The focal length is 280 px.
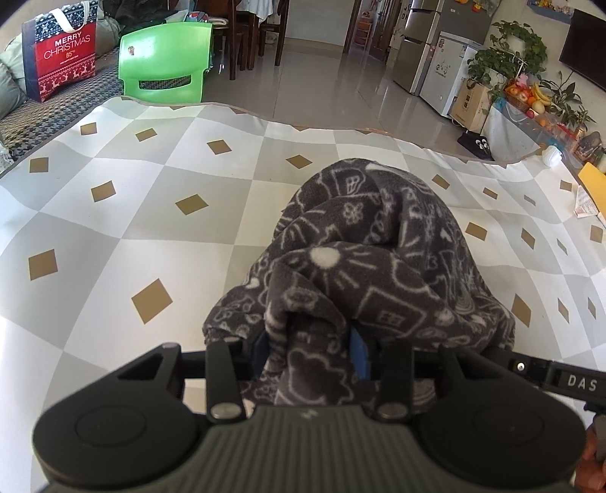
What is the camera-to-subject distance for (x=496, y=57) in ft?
4.086

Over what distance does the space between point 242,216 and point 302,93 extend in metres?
1.604

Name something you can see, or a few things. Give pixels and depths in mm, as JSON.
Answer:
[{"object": "fridge", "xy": [427, 41], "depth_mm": 1766}, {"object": "green plastic chair", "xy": [163, 64], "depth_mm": 559}, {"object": "dark grey fleece garment", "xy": [379, 258], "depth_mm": 140}, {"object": "checked table cover", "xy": [151, 226], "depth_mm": 362}]

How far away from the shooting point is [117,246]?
0.324m

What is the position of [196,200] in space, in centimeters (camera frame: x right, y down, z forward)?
(-18.4, -10.0, 42.5)

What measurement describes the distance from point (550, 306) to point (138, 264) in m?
0.664

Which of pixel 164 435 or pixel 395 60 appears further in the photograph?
pixel 395 60

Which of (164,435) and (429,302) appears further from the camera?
(429,302)

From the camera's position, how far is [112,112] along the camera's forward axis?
0.506 metres

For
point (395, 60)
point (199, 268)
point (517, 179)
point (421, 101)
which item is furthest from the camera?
point (395, 60)

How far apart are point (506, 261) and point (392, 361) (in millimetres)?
473

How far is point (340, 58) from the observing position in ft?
9.526

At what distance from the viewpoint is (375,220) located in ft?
0.544

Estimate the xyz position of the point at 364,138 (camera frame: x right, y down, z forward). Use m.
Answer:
(0.141, -0.312, 0.664)

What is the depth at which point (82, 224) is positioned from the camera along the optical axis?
31.7cm

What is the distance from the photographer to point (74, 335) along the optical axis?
217 mm

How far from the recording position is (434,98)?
194.4 centimetres

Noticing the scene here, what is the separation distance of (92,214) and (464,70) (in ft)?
7.691
